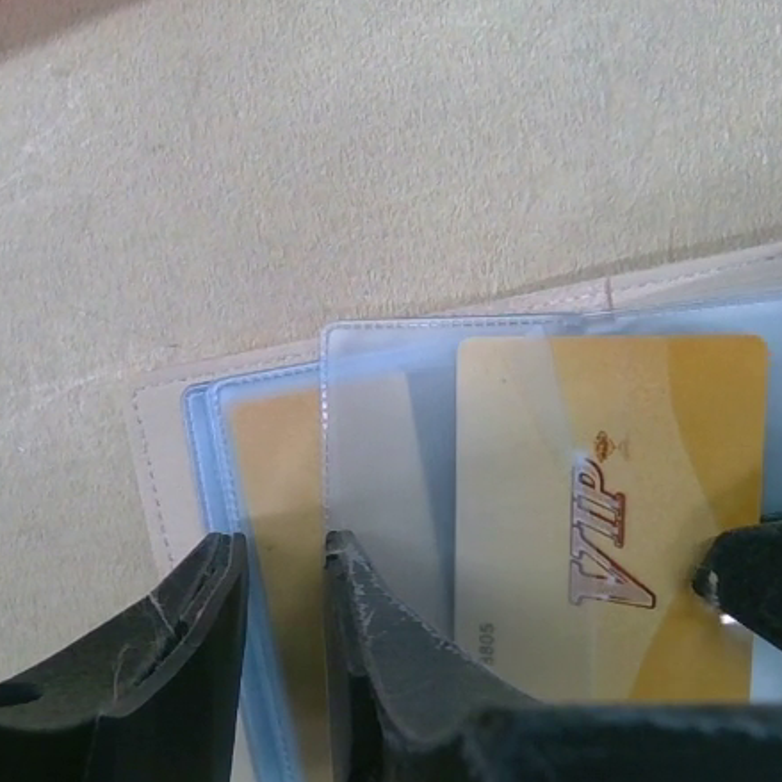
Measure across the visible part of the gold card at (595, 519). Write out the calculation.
True size ≈ 5.3 cm
Endpoints: (455, 519), (757, 519)
Apparent size = 757 - 455 = 302 px
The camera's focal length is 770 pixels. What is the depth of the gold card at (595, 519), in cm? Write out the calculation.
Distance from the camera = focal length * true size / apparent size = 770 * 5.3 / 302 = 13.5 cm
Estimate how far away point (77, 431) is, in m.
0.164
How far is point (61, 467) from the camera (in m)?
0.165
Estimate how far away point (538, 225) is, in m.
0.154
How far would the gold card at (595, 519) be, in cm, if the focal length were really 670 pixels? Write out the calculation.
Distance from the camera = focal length * true size / apparent size = 670 * 5.3 / 302 = 11.8 cm
